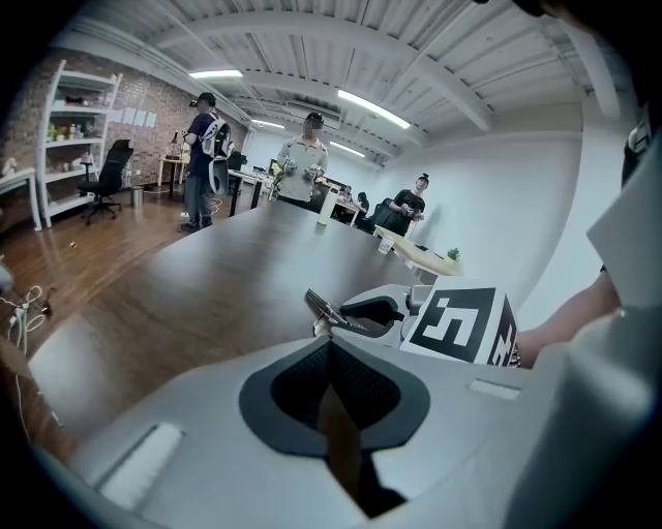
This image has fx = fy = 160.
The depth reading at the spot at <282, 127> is 173.4 inches.
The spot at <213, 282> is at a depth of 8.9 inches.
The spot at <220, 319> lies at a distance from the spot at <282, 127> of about 260.4 inches.
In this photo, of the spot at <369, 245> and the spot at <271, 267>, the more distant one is the spot at <369, 245>.
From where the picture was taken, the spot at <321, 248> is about 21.0 inches away.
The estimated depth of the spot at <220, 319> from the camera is 7.1 inches.
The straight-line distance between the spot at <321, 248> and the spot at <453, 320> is 18.4 inches.
